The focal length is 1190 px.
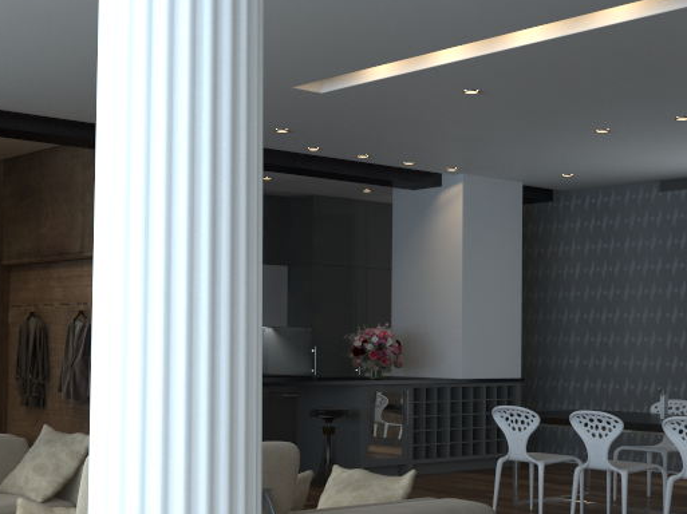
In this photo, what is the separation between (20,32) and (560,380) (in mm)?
8312

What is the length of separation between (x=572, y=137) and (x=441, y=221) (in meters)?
2.51

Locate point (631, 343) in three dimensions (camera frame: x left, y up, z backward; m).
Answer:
(-3.01, -0.91, -12.66)

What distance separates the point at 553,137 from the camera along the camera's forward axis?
10.0 m

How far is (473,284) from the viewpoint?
1212 cm

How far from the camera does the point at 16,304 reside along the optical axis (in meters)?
11.1

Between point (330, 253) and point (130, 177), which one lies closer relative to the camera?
point (130, 177)

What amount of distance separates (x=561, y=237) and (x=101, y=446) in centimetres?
1257

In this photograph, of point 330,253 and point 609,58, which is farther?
point 330,253

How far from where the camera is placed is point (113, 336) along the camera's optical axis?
113 cm

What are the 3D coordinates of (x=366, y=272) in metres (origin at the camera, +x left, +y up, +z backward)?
(-0.27, -0.19, -14.26)

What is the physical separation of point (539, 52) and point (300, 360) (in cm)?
719

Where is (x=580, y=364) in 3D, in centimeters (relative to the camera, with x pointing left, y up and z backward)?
(-257, -118, -1311)

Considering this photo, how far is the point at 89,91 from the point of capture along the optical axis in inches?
322

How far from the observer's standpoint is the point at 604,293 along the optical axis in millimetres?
12948

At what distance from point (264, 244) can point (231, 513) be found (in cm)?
1266

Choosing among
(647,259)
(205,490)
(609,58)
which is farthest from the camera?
(647,259)

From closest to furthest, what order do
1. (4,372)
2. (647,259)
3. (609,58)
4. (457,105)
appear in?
(609,58)
(457,105)
(4,372)
(647,259)

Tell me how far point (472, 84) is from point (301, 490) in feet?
14.6

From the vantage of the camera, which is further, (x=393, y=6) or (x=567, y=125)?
(x=567, y=125)

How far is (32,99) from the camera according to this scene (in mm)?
8437

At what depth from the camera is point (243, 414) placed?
3.72ft

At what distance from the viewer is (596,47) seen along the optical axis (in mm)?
7042
